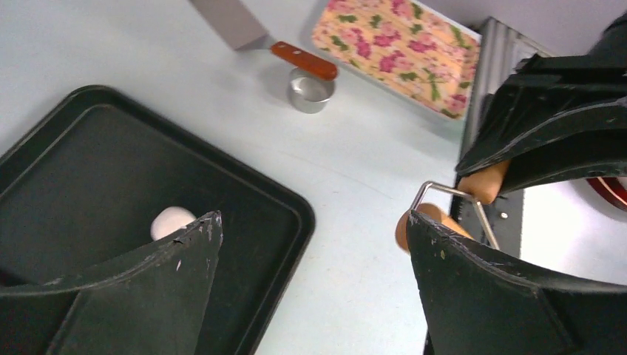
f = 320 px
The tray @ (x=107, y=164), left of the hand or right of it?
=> Left
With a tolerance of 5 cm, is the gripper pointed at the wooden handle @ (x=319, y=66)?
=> No
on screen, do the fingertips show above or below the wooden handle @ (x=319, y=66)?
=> Below
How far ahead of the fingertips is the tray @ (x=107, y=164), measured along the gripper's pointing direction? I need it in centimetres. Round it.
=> ~18 cm
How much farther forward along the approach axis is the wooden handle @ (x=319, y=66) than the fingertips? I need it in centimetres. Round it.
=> ~29 cm
